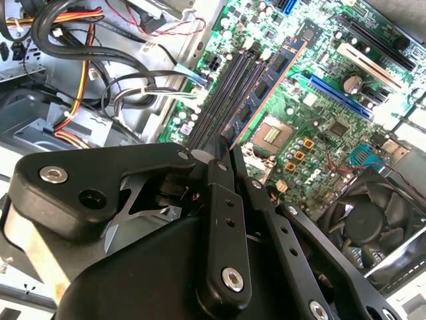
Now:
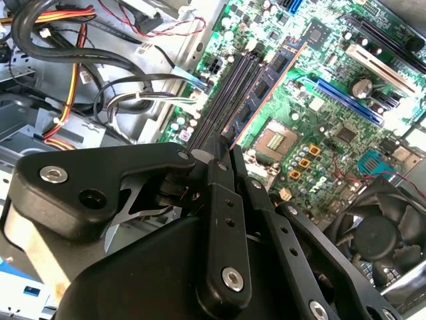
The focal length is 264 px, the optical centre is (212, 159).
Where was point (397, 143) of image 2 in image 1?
[387, 136]
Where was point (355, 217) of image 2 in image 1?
[347, 206]
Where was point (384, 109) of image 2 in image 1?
[373, 104]
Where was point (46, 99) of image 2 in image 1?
[57, 94]
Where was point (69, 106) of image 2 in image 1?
[79, 100]
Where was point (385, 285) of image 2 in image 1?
[371, 266]
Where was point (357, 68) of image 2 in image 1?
[348, 65]
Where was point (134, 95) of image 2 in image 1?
[139, 90]
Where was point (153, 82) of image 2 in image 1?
[156, 78]
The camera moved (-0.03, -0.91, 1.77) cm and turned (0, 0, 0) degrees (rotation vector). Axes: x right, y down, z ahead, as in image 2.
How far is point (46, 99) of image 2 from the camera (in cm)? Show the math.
Same point in image 1: (57, 94)
Lens distortion: small
With the camera's turn undone = (57, 94) rotated by (0, 0, 0) degrees = (57, 94)
Disparity in x = 57 - 46 = 11 px
Pixels from centre = 57 - 212 = -155 px
Depth = (focal length · move right - pixels from centre · move ahead) / disparity = (264 · (-0.03) - (-155) · 1.77) / 11 = (-7.92 - (-274.35)) / 11 = 266.43 / 11 = 24.2 cm
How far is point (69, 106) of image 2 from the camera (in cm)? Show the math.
Same point in image 1: (79, 100)
Lens distortion: small
With the camera's turn undone = (79, 100) rotated by (0, 0, 0) degrees = (79, 100)
Disparity in x = 79 - 69 = 10 px
Pixels from centre = 79 - 212 = -133 px
Depth = (focal length · move right - pixels from centre · move ahead) / disparity = (264 · (-0.03) - (-133) · 1.77) / 10 = (-7.92 - (-235.41)) / 10 = 227.49 / 10 = 22.7 cm
